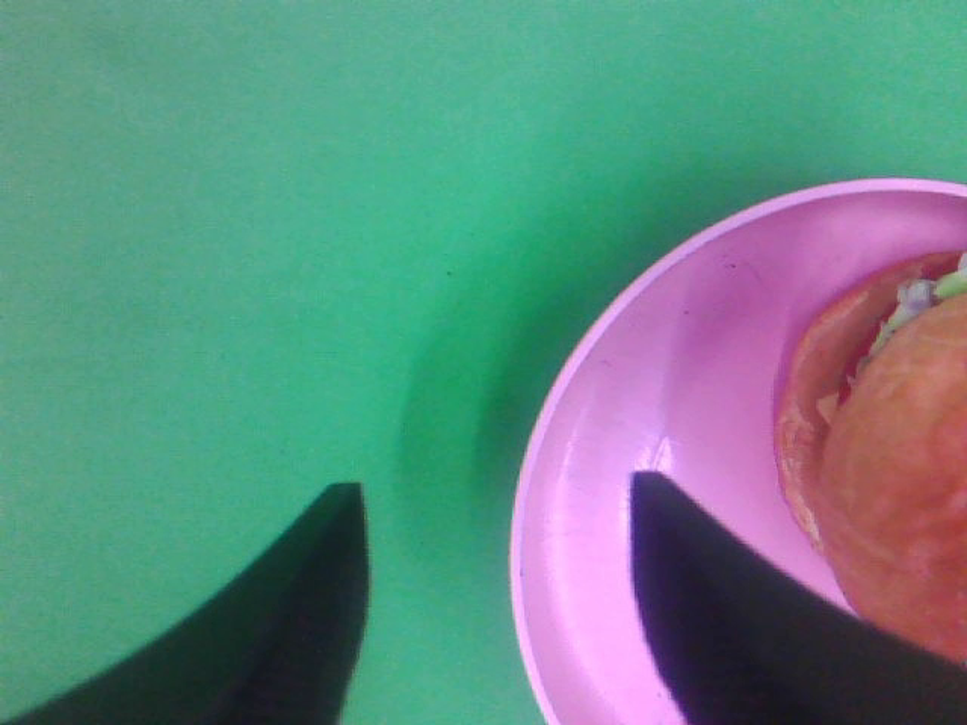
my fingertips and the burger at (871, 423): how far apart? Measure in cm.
10.5 centimetres.
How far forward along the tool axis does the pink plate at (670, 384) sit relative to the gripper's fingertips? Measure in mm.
About 106 millimetres along the axis.
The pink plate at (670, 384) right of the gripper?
yes
